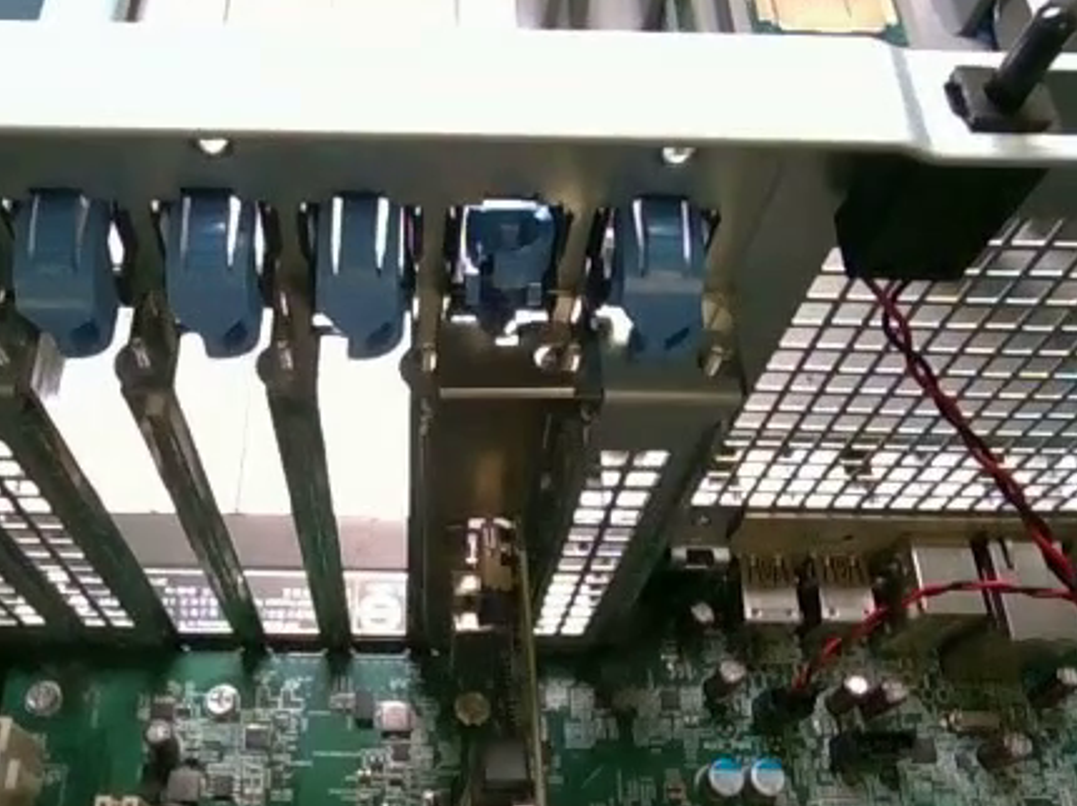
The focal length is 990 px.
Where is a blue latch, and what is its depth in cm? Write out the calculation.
Location: (211, 279)
Edge pixels: (209, 192), (217, 357)
Size in pixels = √((217 − 209)² + (357 − 192)²) = 165 px
Physical size ≈ 2.2 cm
Depth = focal length × physical size ÷ size in pixels = 990 × 2.2 ÷ 165 = 13.2 cm
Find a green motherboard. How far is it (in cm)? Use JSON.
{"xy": [329, 767], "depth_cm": 22.4}
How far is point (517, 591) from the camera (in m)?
0.183
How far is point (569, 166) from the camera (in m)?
0.125
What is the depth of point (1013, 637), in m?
0.213
